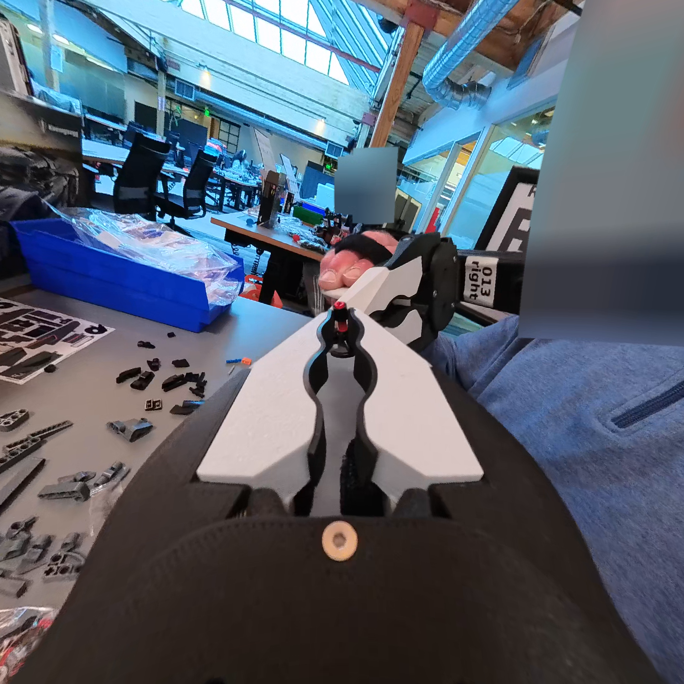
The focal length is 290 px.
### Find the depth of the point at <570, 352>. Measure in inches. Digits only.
11.5

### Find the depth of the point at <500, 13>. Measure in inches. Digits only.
86.7

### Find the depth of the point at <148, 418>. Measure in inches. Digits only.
13.0

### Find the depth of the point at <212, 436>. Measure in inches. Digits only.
2.8

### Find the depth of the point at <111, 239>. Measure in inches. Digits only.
18.7

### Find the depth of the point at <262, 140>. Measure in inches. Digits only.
77.6

